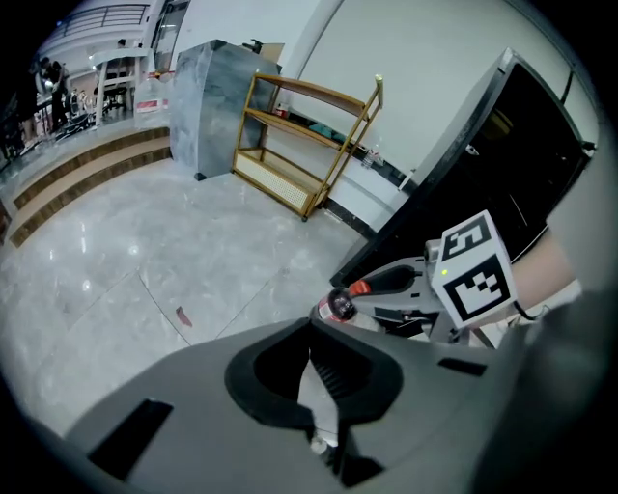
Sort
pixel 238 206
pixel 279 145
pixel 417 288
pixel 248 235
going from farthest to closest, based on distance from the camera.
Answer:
1. pixel 279 145
2. pixel 238 206
3. pixel 248 235
4. pixel 417 288

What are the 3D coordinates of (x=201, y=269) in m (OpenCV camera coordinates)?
(-0.401, 0.083, 0.471)

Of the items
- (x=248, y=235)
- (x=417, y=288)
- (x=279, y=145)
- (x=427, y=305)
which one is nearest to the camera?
(x=427, y=305)

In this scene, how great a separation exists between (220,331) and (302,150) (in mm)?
1138

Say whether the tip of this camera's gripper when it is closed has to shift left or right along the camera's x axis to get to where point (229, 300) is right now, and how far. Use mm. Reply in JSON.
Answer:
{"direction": "left", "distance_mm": 281}

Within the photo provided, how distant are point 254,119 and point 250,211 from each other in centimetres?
69.7

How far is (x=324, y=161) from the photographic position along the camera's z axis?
3.028 feet

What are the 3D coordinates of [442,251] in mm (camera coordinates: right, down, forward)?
(136, 4, 117)

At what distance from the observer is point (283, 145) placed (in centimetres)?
97.1

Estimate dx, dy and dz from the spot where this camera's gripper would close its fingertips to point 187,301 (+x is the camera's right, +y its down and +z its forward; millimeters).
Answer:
(-407, 126, 275)

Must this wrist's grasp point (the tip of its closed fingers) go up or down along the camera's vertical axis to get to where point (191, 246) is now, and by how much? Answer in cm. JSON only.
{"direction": "up", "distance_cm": 5.7}

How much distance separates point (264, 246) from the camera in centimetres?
66.0

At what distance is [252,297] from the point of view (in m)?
0.49

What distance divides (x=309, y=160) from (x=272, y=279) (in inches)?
34.05

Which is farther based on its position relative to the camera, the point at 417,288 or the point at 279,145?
the point at 279,145

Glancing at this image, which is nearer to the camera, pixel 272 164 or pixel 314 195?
pixel 314 195

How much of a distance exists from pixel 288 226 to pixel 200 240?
17.80 inches

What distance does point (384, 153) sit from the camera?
2.837 feet

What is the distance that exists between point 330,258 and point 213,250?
0.57m

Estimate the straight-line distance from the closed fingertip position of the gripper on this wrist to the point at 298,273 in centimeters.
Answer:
53.8

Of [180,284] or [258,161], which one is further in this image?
[258,161]

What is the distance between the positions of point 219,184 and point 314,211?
670 millimetres

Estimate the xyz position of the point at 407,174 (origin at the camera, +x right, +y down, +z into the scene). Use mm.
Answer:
(712, -528, 865)

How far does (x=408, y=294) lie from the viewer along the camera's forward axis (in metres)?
0.14

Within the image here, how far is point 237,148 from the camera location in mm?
829

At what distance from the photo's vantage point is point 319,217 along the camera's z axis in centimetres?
99.7

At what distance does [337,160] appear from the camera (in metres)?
0.66
